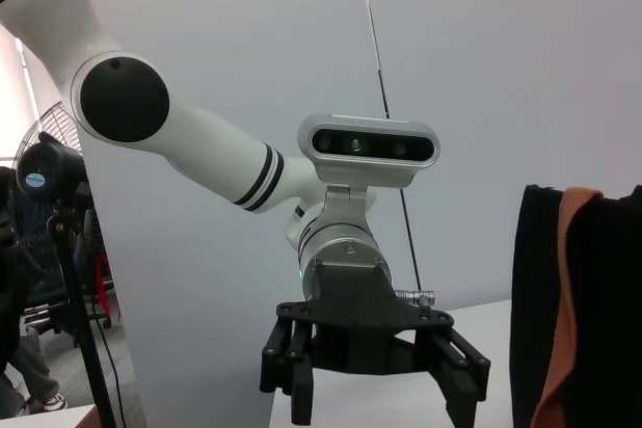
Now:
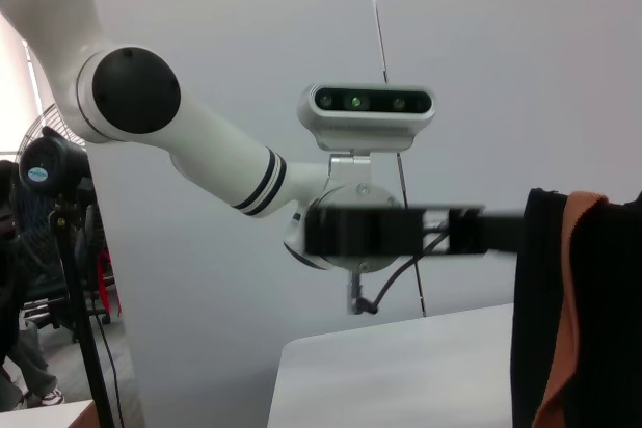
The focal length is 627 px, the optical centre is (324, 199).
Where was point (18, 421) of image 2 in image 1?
[22, 426]
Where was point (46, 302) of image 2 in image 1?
[46, 308]
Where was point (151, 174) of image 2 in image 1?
[148, 177]
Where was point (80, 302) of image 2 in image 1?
[80, 307]
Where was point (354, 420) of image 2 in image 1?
[356, 419]
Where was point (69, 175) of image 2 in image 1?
[66, 180]
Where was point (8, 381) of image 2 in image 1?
[10, 387]
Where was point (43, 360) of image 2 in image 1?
[44, 366]
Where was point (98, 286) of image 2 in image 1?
[97, 290]
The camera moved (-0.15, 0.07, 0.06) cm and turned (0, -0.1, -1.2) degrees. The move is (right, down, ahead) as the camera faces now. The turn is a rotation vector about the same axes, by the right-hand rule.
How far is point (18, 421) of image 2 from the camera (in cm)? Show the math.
Match in image 1: (22, 426)
Lens distortion: small
With the camera's turn undone = (22, 426) rotated by (0, 0.1, 1.2) degrees = (19, 419)
Shift in y = 419 - 421 = -2 px, too small to triangulate
Depth ≈ 112.8 cm
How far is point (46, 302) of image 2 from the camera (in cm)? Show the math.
Match in image 1: (46, 308)
Lens distortion: small
With the camera's turn undone = (46, 308) rotated by (0, 0.1, 1.2) degrees = (45, 302)
Shift in x = 45 - 46 = -1 px, too small to triangulate
Depth ≈ 278.6 cm
